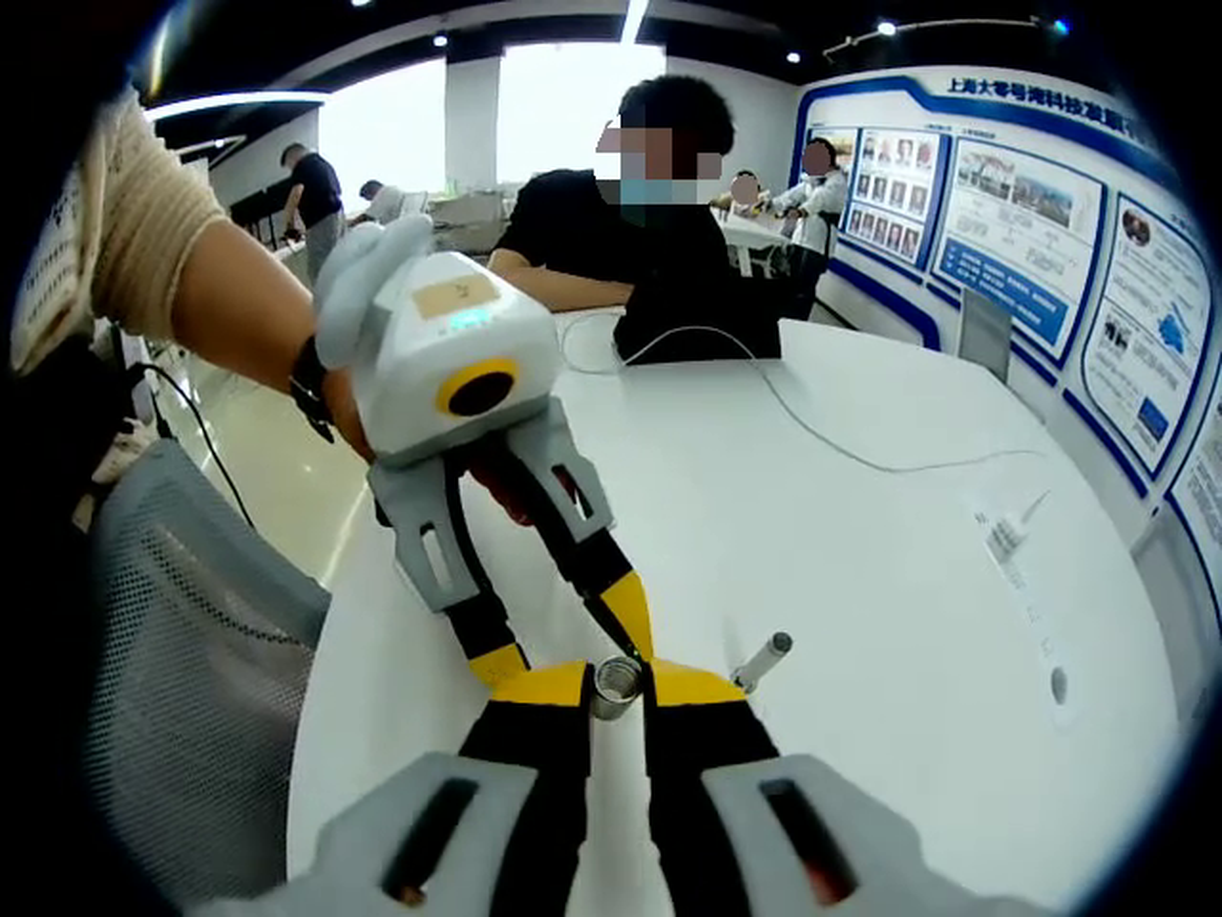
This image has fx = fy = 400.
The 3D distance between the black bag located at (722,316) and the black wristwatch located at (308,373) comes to 442 mm.
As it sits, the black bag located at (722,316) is 100 mm tall.
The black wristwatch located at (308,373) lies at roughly 163 mm from the camera.
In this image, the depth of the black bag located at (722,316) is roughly 460 mm.
